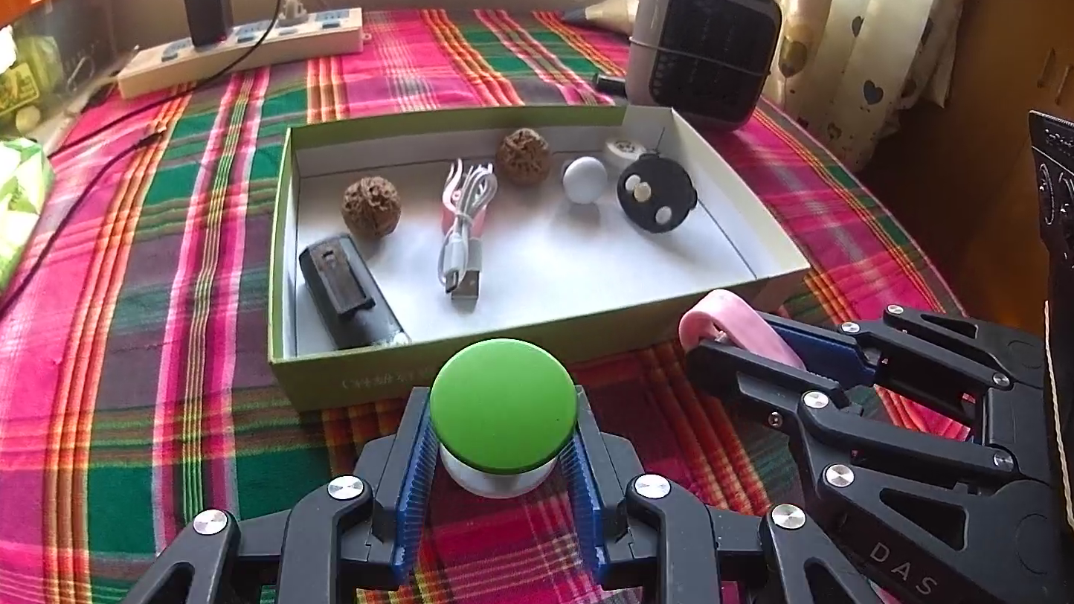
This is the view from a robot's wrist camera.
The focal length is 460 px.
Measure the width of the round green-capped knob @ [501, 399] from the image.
The round green-capped knob @ [501, 399]: about 3.3 centimeters.
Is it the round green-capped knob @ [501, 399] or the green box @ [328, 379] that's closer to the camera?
The round green-capped knob is the nearer one.
